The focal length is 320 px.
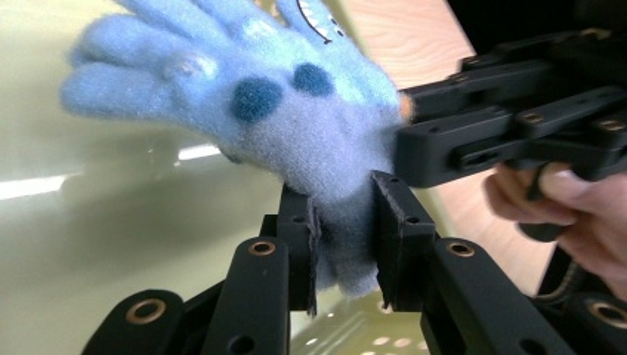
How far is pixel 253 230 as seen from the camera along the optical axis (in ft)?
0.645

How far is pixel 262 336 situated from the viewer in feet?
0.151

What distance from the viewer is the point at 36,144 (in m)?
0.145

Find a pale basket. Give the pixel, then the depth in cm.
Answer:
(111, 244), 15.0 cm

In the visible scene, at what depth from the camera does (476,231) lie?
0.364 metres

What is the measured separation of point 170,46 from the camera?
0.274 feet

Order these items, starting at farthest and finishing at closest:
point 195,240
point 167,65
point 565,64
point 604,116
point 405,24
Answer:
point 405,24
point 195,240
point 565,64
point 604,116
point 167,65

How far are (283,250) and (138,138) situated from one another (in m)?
0.145

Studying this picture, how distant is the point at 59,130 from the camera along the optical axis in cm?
15.2

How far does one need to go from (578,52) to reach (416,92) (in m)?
0.076

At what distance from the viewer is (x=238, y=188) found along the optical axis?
199 mm

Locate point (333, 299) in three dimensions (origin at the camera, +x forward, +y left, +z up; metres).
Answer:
(0.211, -0.013, -0.080)

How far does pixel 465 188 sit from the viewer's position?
0.383 meters

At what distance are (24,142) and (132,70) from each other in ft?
0.337

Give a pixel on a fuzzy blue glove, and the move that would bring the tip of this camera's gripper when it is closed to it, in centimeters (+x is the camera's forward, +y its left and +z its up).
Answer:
(296,111), offset (-2.7, 1.4, 2.5)

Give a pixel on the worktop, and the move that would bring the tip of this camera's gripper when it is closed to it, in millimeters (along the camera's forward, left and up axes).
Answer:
[405, 45], offset (314, -114, 185)

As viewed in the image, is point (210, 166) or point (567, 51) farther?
point (210, 166)

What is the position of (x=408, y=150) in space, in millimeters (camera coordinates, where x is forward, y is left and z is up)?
(114, -34, 10)

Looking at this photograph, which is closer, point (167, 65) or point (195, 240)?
point (167, 65)

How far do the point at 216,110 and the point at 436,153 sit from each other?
2.95 inches
